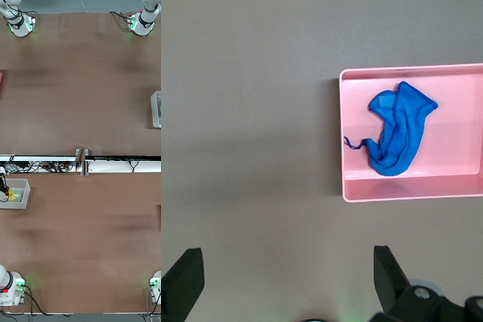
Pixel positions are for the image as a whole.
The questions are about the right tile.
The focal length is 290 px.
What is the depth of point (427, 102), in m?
0.584
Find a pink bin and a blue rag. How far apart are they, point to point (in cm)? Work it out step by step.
Pink bin: pixel (462, 131), depth ≈ 61.0 cm
Blue rag: pixel (399, 134), depth ≈ 58.9 cm
Offset across the image ≈ 14.1 cm
Depth offset = 61.0 - 58.9 = 2.1 cm
Distance = sqrt(offset across the image^2 + depth offset^2) = sqrt(14.1^2 + 2.1^2) = 14.3 cm
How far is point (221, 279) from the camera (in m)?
0.685
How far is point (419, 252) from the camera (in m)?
0.666
